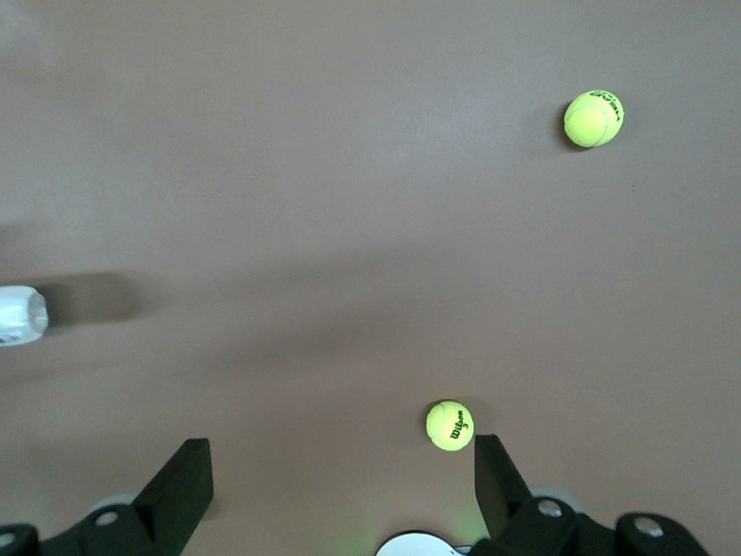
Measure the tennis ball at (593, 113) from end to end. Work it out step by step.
Real span ≈ 6.5 cm
Opposite edges: (593, 90), (593, 146)
Span in the image = 146 - 90 = 56 px
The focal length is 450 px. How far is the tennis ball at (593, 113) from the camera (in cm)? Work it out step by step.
Distance = focal length · real span / span in the image = 450 · 6.5 / 56 = 52.2 cm
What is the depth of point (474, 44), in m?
0.57
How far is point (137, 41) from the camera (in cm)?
58.9
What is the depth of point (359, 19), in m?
0.57
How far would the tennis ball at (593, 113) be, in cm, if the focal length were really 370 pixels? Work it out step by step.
Distance = focal length · real span / span in the image = 370 · 6.5 / 56 = 42.9 cm
